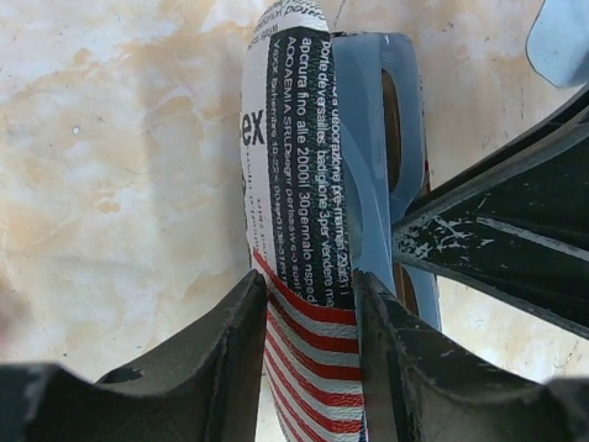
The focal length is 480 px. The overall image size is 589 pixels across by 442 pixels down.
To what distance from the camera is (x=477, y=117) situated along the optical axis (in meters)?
0.231

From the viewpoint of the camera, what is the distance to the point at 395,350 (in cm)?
8.7

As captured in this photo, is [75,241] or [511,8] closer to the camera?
[75,241]

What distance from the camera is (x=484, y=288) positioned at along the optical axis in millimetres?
157

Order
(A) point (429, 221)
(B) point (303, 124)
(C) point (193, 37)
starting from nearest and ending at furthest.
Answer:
(B) point (303, 124)
(A) point (429, 221)
(C) point (193, 37)

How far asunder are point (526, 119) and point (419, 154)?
0.319ft

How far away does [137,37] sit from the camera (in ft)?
0.587

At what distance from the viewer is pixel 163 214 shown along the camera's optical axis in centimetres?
18.6

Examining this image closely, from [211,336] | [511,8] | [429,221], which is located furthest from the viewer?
[511,8]

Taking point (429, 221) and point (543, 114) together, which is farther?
point (543, 114)

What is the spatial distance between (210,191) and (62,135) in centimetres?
5.6

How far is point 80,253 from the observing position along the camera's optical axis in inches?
6.96

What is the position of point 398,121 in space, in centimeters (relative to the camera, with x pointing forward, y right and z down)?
(17.7, 3.8, -3.7)

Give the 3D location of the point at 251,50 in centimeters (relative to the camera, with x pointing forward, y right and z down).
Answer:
(14.1, -1.3, -5.0)

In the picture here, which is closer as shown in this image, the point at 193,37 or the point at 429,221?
the point at 429,221

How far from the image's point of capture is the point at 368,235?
0.526ft

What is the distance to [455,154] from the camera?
228 millimetres

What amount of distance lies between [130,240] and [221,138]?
0.171 feet

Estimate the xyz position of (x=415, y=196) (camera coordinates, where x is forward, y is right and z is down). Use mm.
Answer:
(180, 46, -9)

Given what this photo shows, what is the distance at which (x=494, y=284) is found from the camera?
155 millimetres

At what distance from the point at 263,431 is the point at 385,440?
0.130 meters

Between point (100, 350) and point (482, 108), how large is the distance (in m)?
0.200

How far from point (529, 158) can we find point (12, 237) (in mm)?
170
